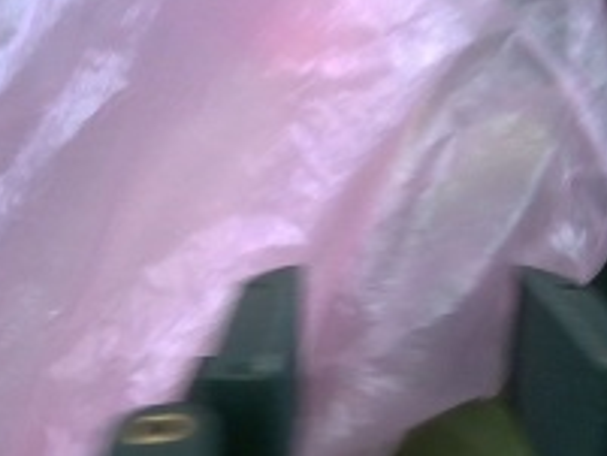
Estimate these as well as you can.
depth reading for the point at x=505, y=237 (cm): 10
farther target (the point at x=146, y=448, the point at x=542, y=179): point at x=542, y=179
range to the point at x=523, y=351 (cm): 9
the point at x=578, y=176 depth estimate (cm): 10
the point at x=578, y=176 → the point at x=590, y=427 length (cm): 4
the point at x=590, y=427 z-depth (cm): 7
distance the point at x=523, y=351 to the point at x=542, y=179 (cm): 3
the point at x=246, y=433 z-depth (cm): 7
